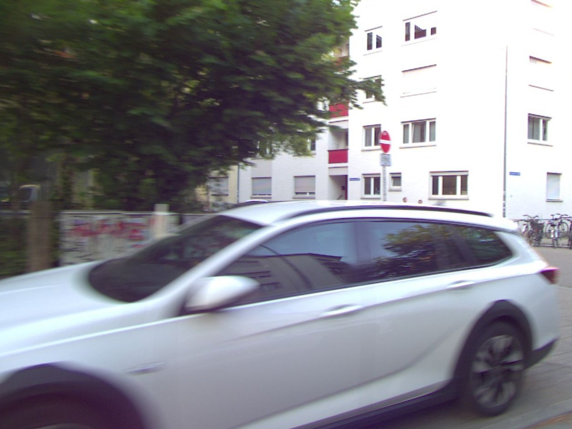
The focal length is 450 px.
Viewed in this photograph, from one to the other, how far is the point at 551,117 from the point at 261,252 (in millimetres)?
24433

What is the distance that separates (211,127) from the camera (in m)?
7.40

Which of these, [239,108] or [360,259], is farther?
[239,108]

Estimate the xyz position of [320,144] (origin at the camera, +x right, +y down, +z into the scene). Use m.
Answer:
(2.23, -4.28, 28.66)

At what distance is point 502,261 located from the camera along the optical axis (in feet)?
11.1

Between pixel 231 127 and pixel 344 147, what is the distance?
20.6 m

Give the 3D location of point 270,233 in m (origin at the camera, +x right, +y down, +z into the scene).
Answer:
(-0.08, 0.10, 2.57)

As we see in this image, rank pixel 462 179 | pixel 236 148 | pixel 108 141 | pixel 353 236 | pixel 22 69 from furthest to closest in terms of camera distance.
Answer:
pixel 462 179
pixel 236 148
pixel 108 141
pixel 22 69
pixel 353 236

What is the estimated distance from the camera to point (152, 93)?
7.63m

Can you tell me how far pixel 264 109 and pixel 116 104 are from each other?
221 cm

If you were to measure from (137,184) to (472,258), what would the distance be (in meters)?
5.19

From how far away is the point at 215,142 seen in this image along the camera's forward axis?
7451 millimetres

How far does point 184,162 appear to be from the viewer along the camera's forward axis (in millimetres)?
6859

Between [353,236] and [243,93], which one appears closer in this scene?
[353,236]

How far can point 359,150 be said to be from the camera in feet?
87.1

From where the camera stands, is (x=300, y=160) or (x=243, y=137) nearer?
(x=243, y=137)

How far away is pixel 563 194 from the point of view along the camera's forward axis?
74.4 feet

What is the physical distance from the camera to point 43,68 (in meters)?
6.31

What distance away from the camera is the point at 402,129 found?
2502cm

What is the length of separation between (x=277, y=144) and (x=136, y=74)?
6377 mm

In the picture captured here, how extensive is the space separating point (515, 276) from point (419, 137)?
26147mm

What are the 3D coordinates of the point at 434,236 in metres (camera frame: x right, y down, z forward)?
(1.07, 0.15, 3.17)

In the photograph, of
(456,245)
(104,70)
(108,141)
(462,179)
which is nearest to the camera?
(456,245)
